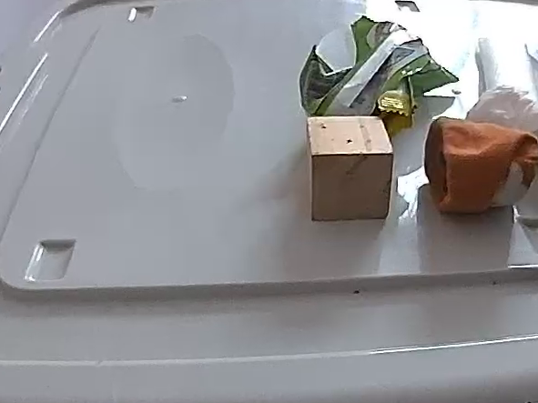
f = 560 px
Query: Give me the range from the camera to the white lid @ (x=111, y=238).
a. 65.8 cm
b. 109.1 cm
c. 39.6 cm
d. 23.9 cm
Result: d.
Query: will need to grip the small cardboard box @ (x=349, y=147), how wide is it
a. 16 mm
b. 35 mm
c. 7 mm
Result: b.
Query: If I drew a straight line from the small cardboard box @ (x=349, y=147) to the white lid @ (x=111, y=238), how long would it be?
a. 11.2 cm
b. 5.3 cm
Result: a.
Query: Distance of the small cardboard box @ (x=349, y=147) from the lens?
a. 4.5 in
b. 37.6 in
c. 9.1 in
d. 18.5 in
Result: c.
